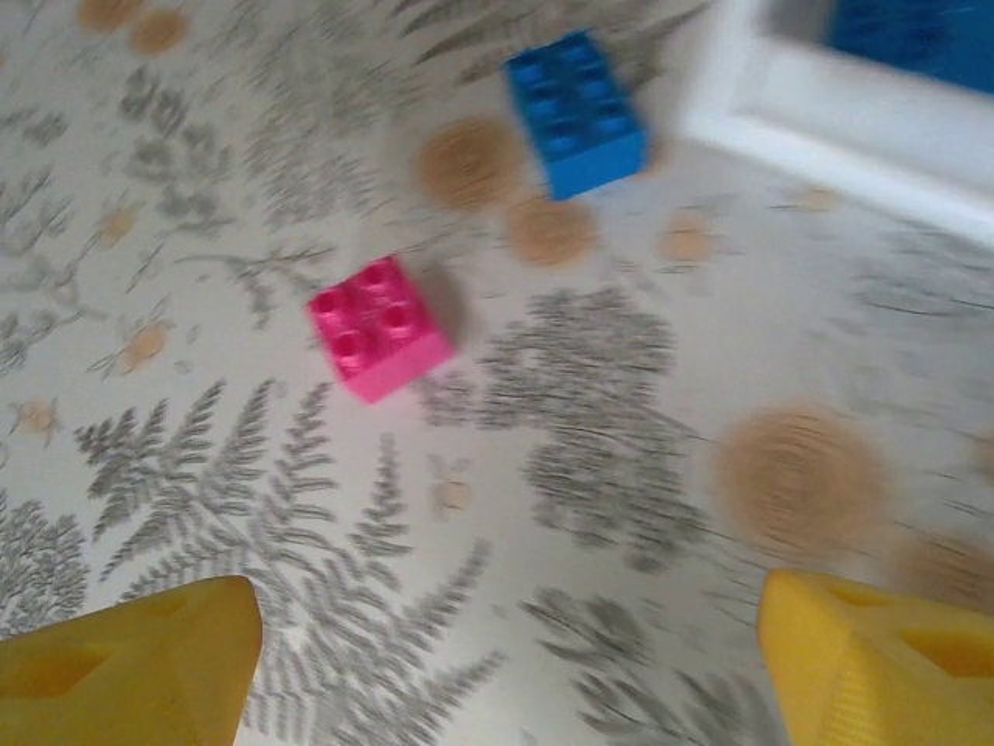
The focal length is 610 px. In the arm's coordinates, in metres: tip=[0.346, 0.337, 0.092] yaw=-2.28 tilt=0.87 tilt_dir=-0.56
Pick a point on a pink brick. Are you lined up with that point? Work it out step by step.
Pink brick: pixel (379, 327)
Spot straight below the gripper: (554, 618)
Error right in the picture ~ -0.044 m
Error up in the picture ~ 0.077 m
Picture right, in the arm's axes = (cos(yaw), sin(yaw)) = (cos(-2.28), sin(-2.28)) = (-0.651, -0.759)
Picture up, in the arm's axes = (-sin(yaw), cos(yaw)) = (0.759, -0.651)
Move = error right * picture right + error up * picture up = -0.044 * (-0.651, -0.759) + 0.077 * (0.759, -0.651) = (0.087, -0.017) m
Goal = tip + move = (0.346, 0.337) + (0.087, -0.017) = (0.433, 0.320) m
Length of the move = sqrt(0.087**2 + (-0.017)**2) = 0.089 m
Lined up (within 0.02 m)? 0.089 >= 0.02, so no
